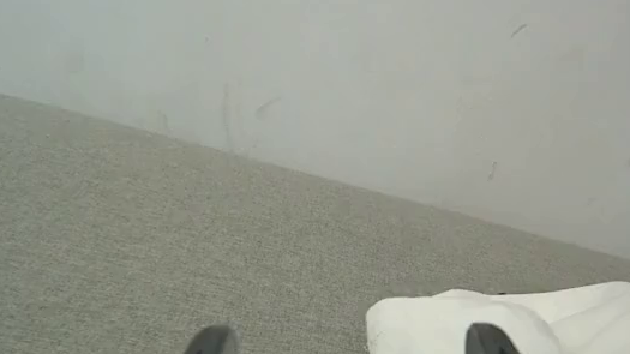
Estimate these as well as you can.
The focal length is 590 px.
- depth at the spot at pixel (167, 294): 268 millimeters.
- the spot at pixel (34, 155) distance to camera: 372 millimeters.
- distance camera to the spot at pixel (387, 161): 591 millimeters.
- depth to the spot at pixel (251, 132): 597 millimeters.
- camera-nearest of the spot at pixel (381, 173) and the spot at pixel (479, 234): The spot at pixel (479, 234).
- direct distance the spot at pixel (167, 294)–the spot at pixel (34, 155): 157 millimeters.
- lens-to-spot at pixel (177, 151) distance: 431 millimeters.
